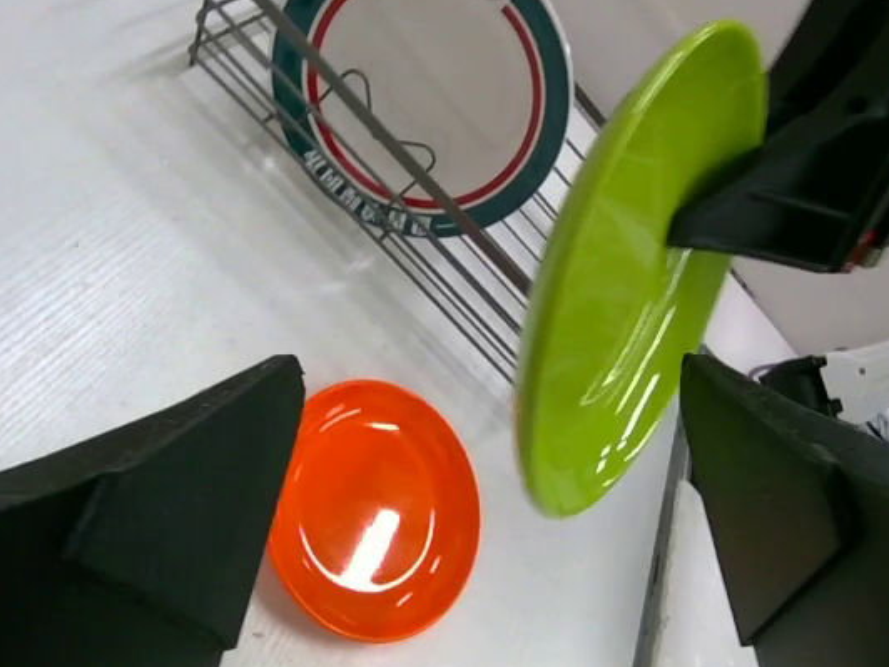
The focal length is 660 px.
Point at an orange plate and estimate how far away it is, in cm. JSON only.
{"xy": [375, 534], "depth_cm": 38.9}
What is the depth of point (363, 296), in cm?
46.2
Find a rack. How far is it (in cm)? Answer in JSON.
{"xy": [475, 274], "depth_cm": 54.5}
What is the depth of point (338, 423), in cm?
39.8
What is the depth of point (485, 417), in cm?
49.7
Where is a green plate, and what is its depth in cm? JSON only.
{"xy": [624, 303], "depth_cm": 21.7}
